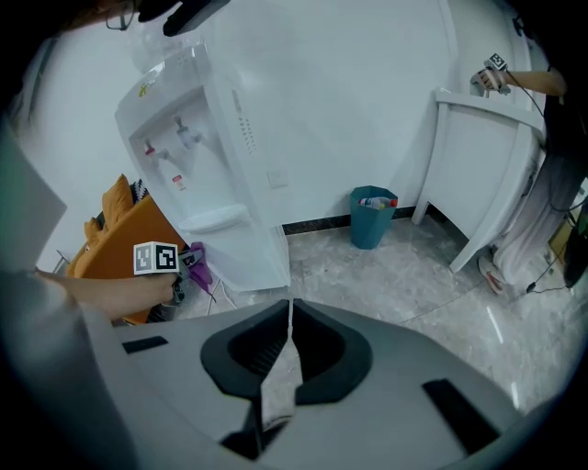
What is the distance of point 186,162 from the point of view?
0.265 meters

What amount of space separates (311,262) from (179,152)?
69.9 cm

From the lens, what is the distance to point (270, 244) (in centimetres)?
43.6

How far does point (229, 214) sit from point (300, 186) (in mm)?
430

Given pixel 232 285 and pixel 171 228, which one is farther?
pixel 171 228

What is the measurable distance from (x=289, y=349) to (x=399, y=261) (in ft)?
2.205

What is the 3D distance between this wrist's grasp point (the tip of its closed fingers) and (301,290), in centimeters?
56.0

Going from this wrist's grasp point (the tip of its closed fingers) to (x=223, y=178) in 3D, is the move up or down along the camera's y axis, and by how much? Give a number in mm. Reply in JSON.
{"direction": "up", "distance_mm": 184}

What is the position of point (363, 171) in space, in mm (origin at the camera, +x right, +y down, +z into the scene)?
(348, -311, 619)

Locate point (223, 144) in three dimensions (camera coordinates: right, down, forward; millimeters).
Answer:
(-144, -181, 236)

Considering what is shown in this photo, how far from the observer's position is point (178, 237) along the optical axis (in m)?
0.739

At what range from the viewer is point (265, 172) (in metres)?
0.614

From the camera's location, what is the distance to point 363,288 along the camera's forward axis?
0.570 metres

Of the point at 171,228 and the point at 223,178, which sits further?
the point at 171,228

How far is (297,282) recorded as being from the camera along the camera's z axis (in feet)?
2.145

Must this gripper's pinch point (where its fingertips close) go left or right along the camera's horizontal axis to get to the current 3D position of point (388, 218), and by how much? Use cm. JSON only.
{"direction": "right", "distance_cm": 42.9}

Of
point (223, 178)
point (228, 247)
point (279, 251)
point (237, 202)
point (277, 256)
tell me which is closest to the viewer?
point (223, 178)

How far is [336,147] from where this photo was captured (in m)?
0.545

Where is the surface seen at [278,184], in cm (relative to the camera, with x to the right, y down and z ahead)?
(-7.6, -24.2, 65.8)

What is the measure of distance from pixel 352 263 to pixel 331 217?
0.301 metres

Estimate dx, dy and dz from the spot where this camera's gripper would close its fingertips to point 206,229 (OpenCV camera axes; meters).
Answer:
(-0.238, -0.061, 0.240)

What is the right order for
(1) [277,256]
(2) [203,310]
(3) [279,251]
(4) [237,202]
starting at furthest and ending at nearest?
(2) [203,310] → (3) [279,251] → (1) [277,256] → (4) [237,202]

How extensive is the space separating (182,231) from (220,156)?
26.8 centimetres

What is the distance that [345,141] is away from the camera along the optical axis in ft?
1.732

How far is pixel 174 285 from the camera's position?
243 millimetres

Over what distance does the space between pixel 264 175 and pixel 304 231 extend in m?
0.433

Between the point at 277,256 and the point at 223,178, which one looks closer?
the point at 223,178
